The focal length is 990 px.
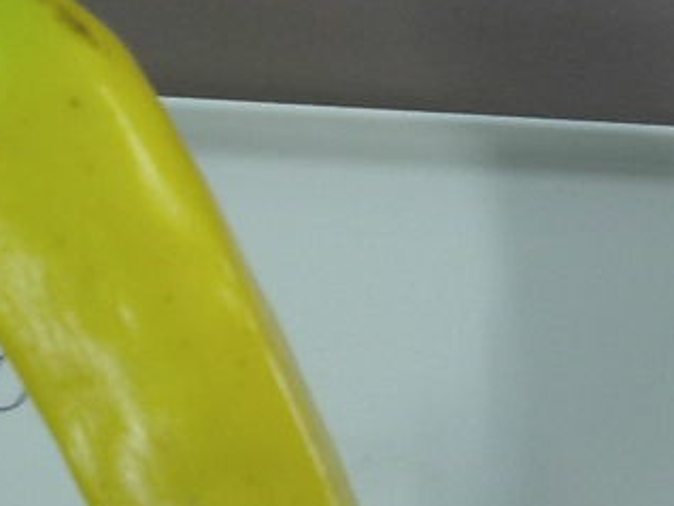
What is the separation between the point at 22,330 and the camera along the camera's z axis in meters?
0.138

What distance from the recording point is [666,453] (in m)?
0.281

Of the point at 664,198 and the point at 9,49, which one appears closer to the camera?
the point at 9,49

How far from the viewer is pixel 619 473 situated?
0.912 ft

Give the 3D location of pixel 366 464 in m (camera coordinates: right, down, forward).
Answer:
(0.008, 0.056, 0.268)

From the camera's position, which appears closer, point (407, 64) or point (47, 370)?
point (47, 370)

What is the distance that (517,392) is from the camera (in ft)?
0.906

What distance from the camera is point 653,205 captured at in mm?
288

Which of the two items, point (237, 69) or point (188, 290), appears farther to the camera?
point (237, 69)

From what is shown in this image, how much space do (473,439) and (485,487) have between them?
1.3cm

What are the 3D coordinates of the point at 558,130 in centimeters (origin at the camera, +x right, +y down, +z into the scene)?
(6.1, -3.4, 27.8)

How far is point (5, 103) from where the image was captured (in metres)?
0.132

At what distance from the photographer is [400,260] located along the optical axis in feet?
0.903

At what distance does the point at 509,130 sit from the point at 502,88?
18mm

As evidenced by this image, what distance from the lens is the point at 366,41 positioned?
0.283 metres

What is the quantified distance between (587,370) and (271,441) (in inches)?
6.46

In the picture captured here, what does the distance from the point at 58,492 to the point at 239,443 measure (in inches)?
5.48

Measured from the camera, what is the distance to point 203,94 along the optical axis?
10.78 inches

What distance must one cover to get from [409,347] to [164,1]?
11.9cm

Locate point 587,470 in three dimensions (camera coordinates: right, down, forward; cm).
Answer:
(6.7, 5.8, 27.7)
